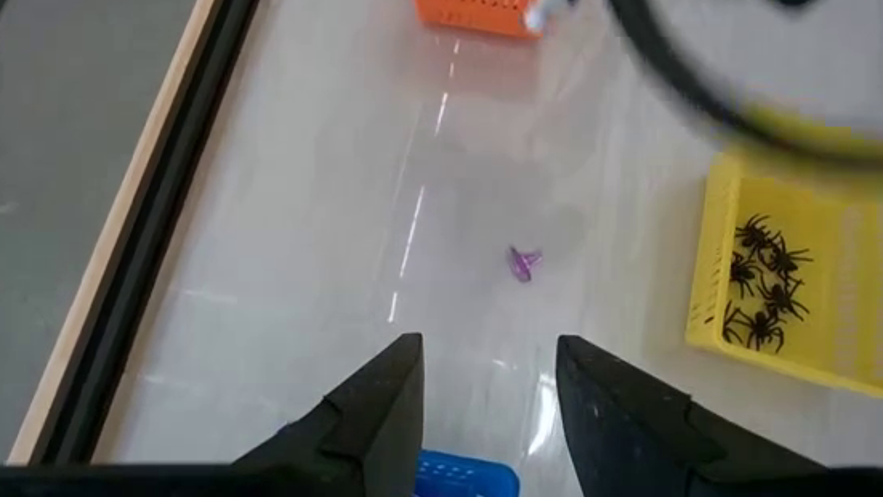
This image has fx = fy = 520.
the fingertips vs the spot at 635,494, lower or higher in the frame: Higher.
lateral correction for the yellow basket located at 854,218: Right.
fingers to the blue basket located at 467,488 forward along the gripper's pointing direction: 12.4 cm.
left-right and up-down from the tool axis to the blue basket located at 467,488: Right by 0.1 cm, then down by 15.1 cm.
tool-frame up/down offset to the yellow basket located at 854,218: Down by 2.8 cm.
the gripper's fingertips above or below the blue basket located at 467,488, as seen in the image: Above.
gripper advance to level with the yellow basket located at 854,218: 22.4 cm.
